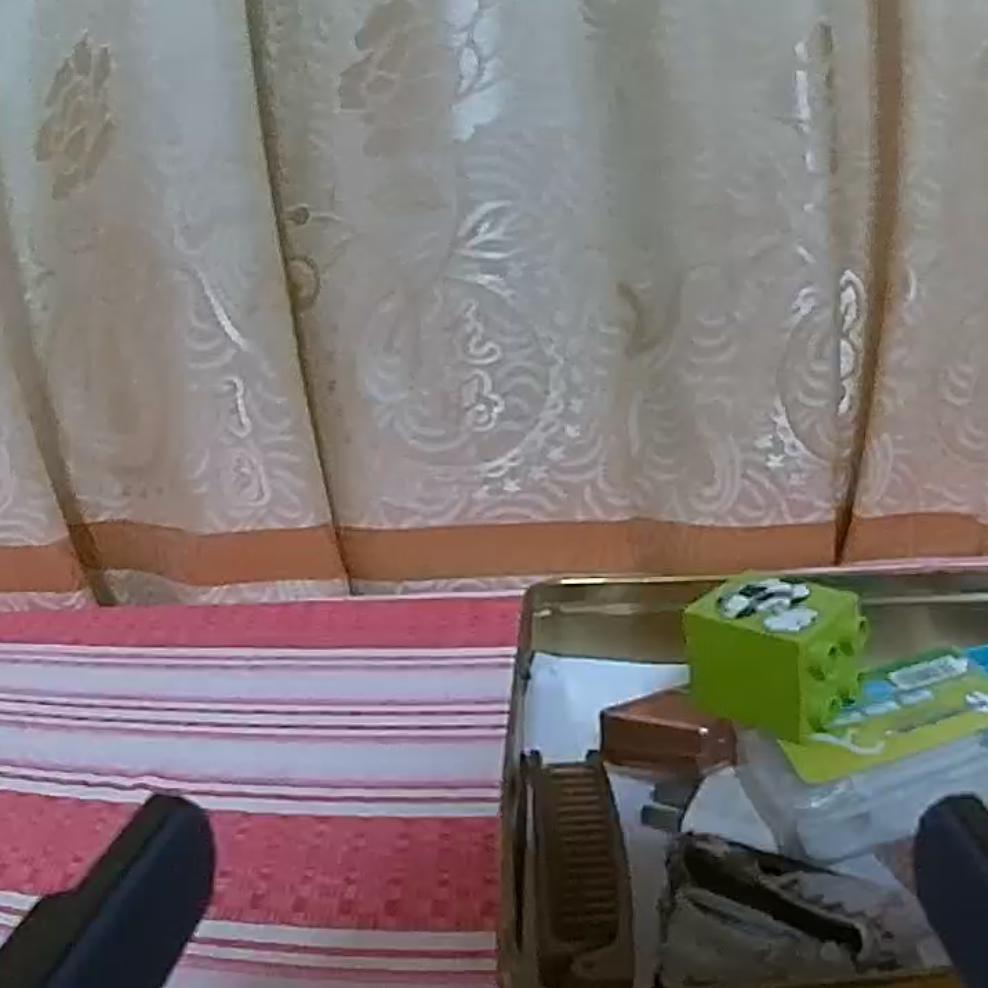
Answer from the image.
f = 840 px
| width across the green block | 4.9 cm |
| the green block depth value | 21.3 cm |
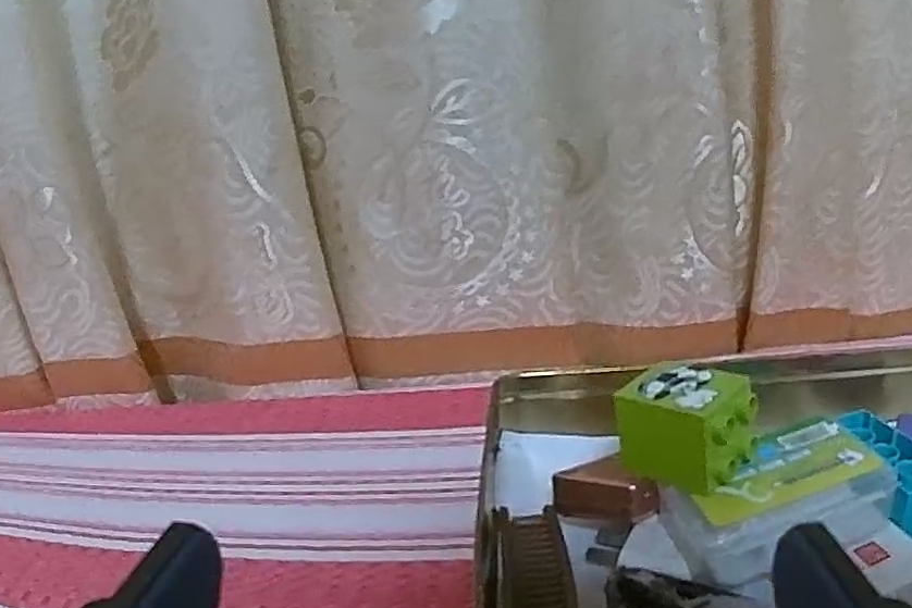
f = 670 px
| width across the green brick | 4.8 cm |
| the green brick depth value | 21.2 cm |
